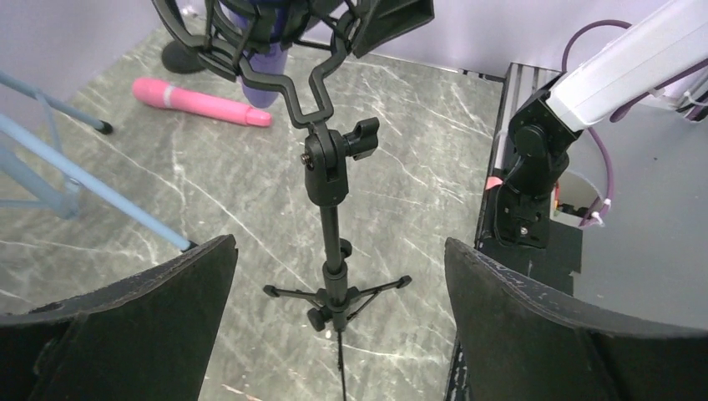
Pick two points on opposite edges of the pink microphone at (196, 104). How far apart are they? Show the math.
Real size: about 23.4 cm
Endpoints: (133, 86), (269, 125)
Size in the image = sqrt((269 - 133)^2 + (125 - 86)^2) = 141 px
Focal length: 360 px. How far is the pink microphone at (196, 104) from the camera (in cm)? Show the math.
Depth = focal length * real size / size in the image = 360 * 23.4 / 141 = 59.7 cm
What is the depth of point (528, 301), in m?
0.08
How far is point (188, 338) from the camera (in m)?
0.11
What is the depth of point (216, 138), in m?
0.57
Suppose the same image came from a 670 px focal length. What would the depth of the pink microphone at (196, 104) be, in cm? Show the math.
Depth = focal length * real size / size in the image = 670 * 23.4 / 141 = 111.2 cm
